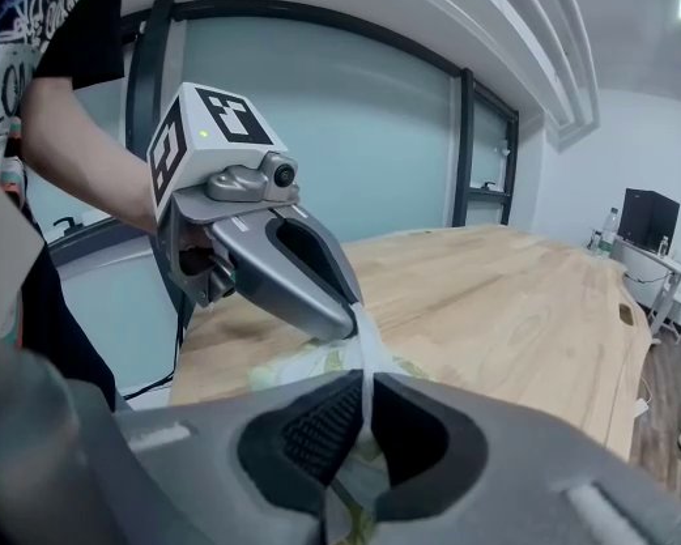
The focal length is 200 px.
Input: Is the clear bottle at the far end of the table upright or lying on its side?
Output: The clear bottle is standing upright.
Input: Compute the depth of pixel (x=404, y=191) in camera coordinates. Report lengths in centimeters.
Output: Around 109.7cm.
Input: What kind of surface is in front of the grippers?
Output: It is a large, light-coloured wooden tabletop.
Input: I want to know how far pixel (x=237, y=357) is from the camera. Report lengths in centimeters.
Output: Roughly 21.4cm from the viewpoint.
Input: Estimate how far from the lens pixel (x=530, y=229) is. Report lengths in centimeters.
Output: Maybe 143.7cm.
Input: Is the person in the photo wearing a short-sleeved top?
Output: Yes, it's short-sleeved.
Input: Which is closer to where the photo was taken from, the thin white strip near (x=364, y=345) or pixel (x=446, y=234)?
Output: The thin white strip near (x=364, y=345) is nearer the lens.
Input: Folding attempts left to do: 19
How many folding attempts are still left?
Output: 19 attempts
